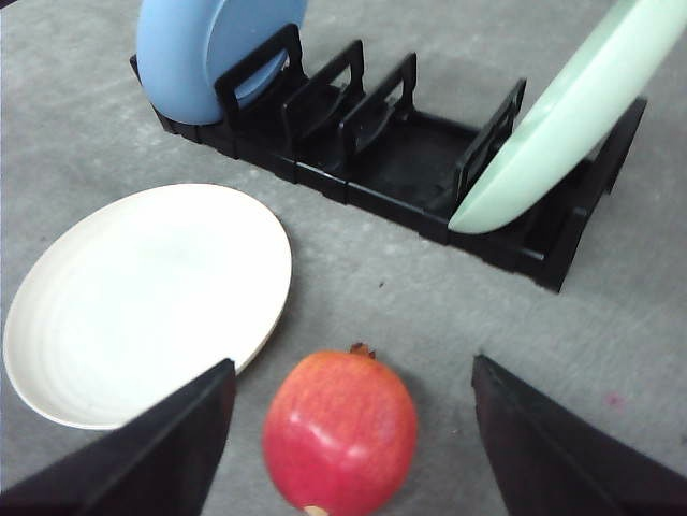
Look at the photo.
Which has the larger depth value, the surface at <105, 126> or the surface at <529, 373>? The surface at <105, 126>.
In three-dimensional space, how far apart are the surface at <105, 126> and the surface at <525, 468>? 21.5 inches.
What's the depth of the surface at <525, 334> in this frame? 12.4 inches.
Say the depth of the surface at <243, 245>. 15.1 inches.
Please report the distance between the lens and the surface at <525, 468>. 3.7 inches.
How far into the scene is the surface at <664, 485>, counting from the camera? 2.8 inches.
Can you tell how far the surface at <350, 460> is from the camera? 8.7 inches.
